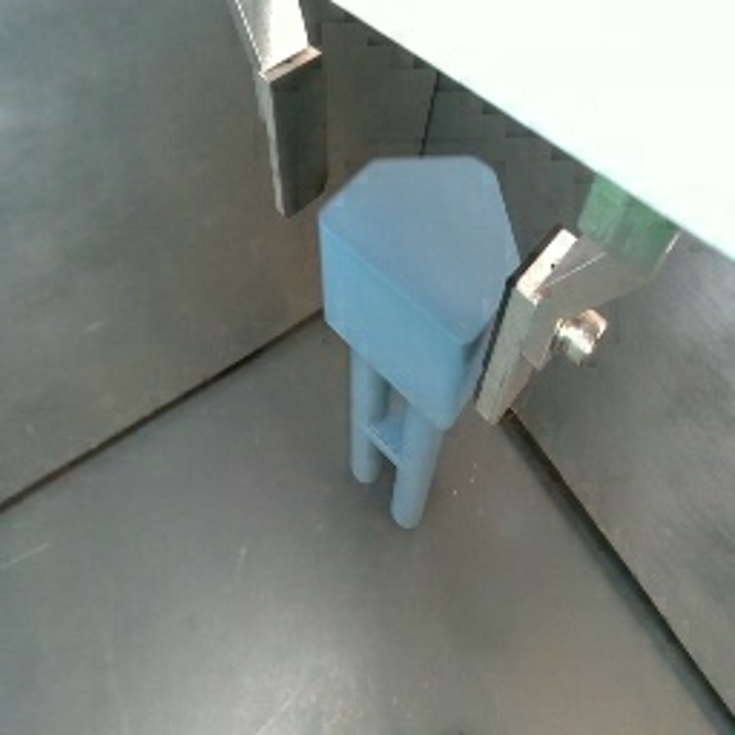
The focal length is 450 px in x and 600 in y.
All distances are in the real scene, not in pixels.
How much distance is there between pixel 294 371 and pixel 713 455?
0.784 ft

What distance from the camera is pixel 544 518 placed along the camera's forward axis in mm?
264

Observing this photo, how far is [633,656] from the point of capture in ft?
0.763

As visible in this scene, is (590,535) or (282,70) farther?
(590,535)

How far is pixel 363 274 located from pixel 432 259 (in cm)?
2.2

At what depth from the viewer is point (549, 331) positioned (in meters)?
0.109

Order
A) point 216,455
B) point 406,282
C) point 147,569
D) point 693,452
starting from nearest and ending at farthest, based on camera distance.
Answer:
point 406,282 → point 693,452 → point 147,569 → point 216,455

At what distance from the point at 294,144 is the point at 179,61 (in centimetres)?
16.1

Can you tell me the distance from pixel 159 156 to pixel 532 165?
231 millimetres

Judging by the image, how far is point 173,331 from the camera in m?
0.282

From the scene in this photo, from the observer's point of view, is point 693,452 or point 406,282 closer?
point 406,282

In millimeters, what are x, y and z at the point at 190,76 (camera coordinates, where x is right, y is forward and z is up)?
(-101, 268, 133)

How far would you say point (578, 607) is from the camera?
0.797 feet

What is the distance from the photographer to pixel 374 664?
230 millimetres

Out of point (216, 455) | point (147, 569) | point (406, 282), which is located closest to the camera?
point (406, 282)

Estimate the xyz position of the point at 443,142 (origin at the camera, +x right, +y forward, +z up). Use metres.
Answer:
(0.062, 0.328, 0.126)

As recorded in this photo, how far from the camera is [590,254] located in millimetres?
97

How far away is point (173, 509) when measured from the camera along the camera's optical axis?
26.5 centimetres

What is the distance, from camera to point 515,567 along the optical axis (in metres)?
0.252

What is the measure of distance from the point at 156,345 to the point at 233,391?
53 millimetres

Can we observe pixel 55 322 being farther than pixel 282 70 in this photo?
Yes

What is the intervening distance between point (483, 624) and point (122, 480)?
0.721 ft

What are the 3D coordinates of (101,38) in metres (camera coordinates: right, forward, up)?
(-0.143, 0.248, 0.139)
